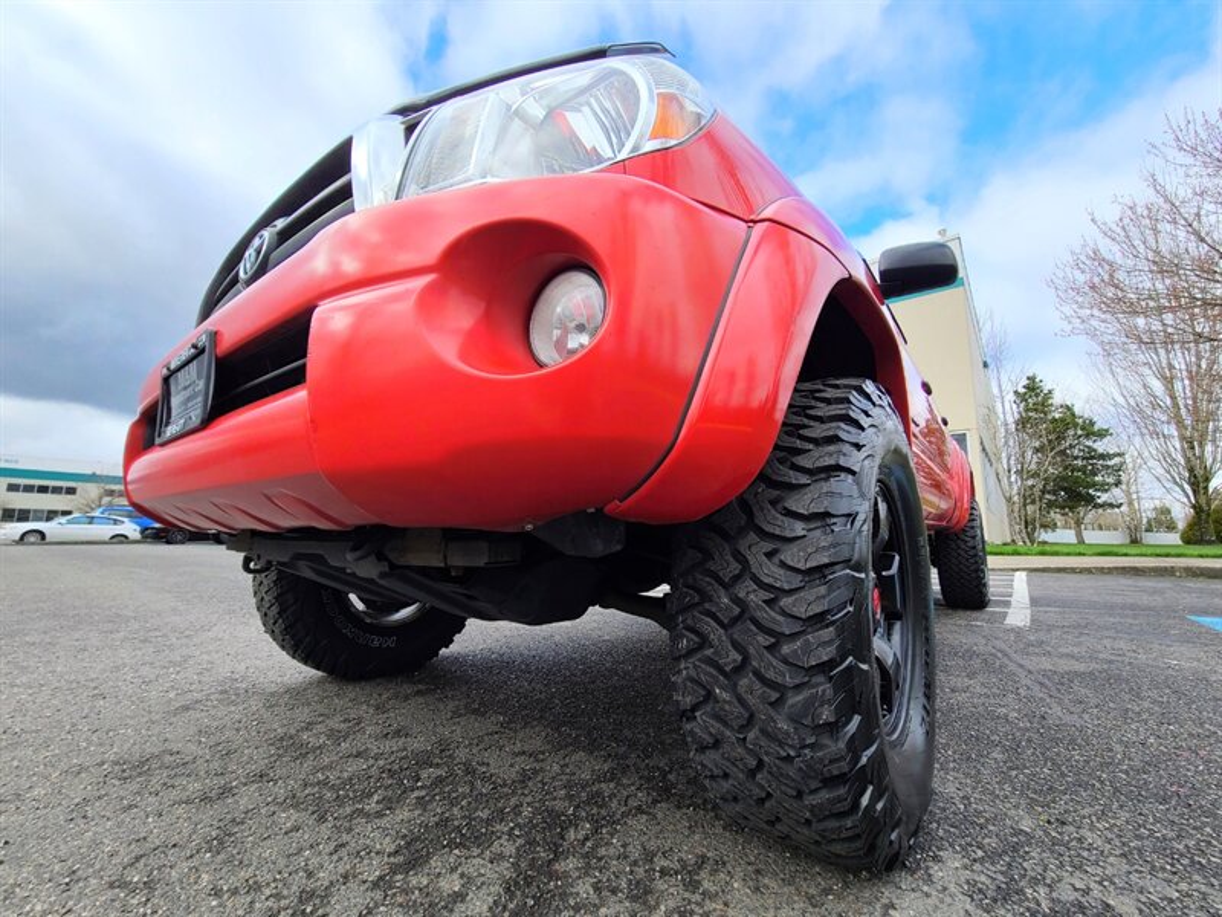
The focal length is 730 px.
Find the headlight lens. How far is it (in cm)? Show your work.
Pixel: (533, 127)
Edges: (353, 170), (701, 90)
Apparent size = sqrt((701 - 353)**2 + (170 - 90)**2) = 357 px
Actual size ~ 50.4 cm
Depth = focal length * actual size / apparent size = 730 * 50.4 / 357 = 103.1 cm
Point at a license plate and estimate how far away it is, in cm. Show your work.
Pixel: (187, 388)
Edges: (167, 442), (208, 330)
Apparent size = sqrt((208 - 167)**2 + (442 - 330)**2) = 119 px
Actual size ~ 20.8 cm
Depth = focal length * actual size / apparent size = 730 * 20.8 / 119 = 127.6 cm
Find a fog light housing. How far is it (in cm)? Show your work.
Pixel: (567, 317)
Edges: (539, 364), (591, 272)
Apparent size = sqrt((591 - 539)**2 + (364 - 272)**2) = 106 px
Actual size ~ 12.9 cm
Depth = focal length * actual size / apparent size = 730 * 12.9 / 106 = 88.8 cm
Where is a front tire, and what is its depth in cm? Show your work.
Pixel: (813, 636)
Edges: (813, 852), (817, 384)
Apparent size = sqrt((817 - 813)**2 + (852 - 384)**2) = 468 px
Actual size ~ 63.1 cm
Depth = focal length * actual size / apparent size = 730 * 63.1 / 468 = 98.4 cm
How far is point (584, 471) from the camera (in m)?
0.846
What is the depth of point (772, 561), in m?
0.971
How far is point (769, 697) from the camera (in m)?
0.944
